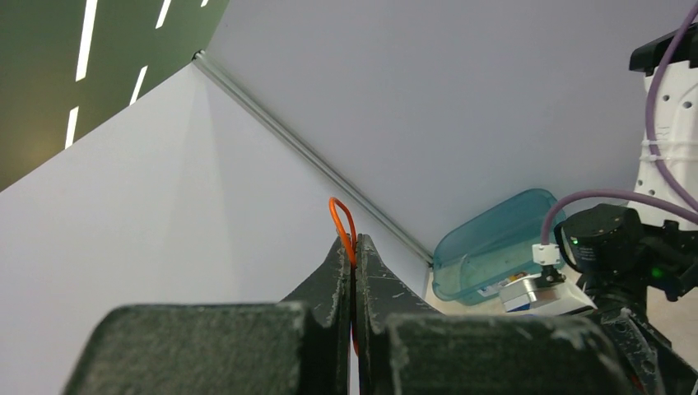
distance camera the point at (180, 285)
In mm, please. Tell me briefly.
The point at (180, 285) has a depth from the camera of 708 mm.
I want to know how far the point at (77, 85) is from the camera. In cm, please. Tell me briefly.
Along the camera's viewing axis, the point at (77, 85) is 261.3 cm out.
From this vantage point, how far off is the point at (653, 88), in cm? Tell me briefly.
The point at (653, 88) appears at a camera distance of 39.1 cm.
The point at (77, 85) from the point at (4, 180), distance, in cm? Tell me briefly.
The point at (77, 85) and the point at (4, 180) are 84.5 cm apart.
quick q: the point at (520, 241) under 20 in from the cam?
Nope.
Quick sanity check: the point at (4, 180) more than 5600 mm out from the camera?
Nope.
